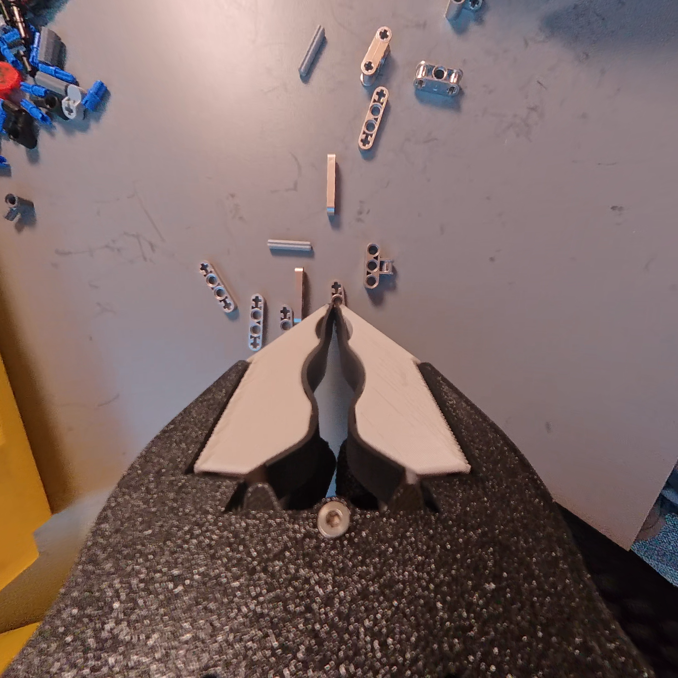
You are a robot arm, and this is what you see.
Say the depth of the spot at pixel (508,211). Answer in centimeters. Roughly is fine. 15 centimeters.
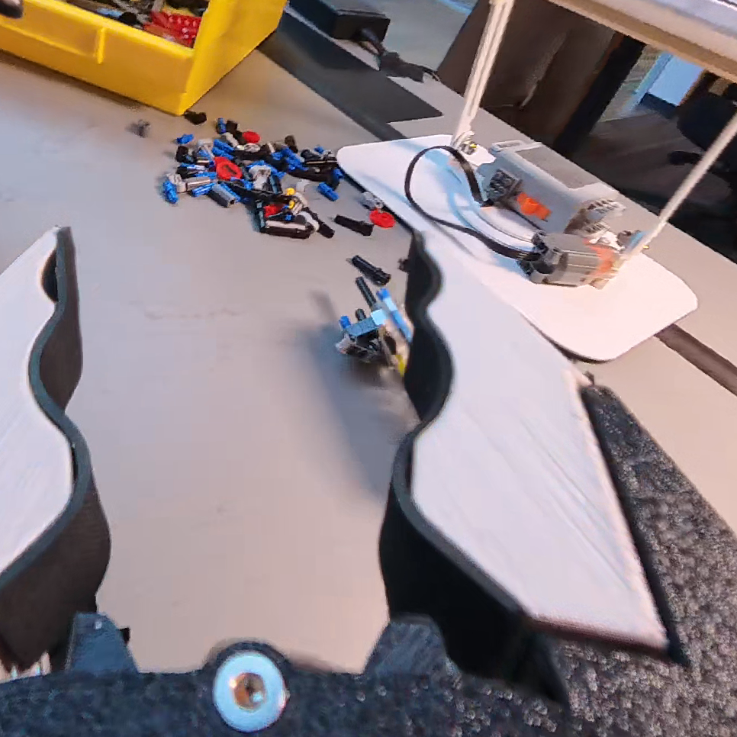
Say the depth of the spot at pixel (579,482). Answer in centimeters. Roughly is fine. 8 centimeters.
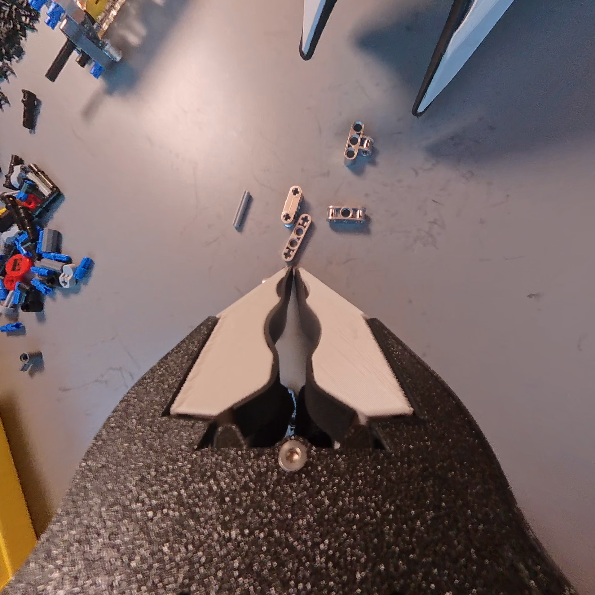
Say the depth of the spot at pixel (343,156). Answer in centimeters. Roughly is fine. 16 centimeters.
